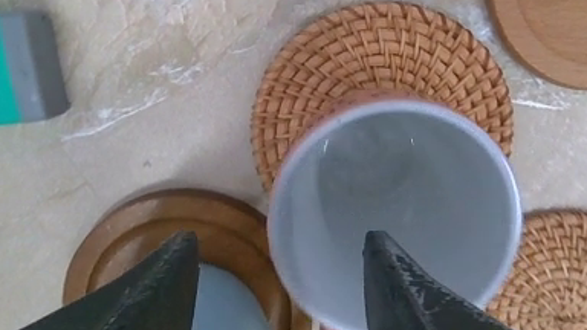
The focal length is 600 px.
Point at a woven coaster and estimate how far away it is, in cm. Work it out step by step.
Pixel: (378, 46)
Edge pixels: (256, 105), (501, 69)
Apparent size = √((501 − 256)² + (105 − 69)²) = 248 px
Actual size ≈ 10.0 cm
Distance = focal length × actual size ÷ apparent size = 600 × 10.0 ÷ 248 = 24.2 cm
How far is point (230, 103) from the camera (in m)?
0.249
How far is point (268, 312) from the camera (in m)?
0.258
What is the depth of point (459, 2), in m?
0.238
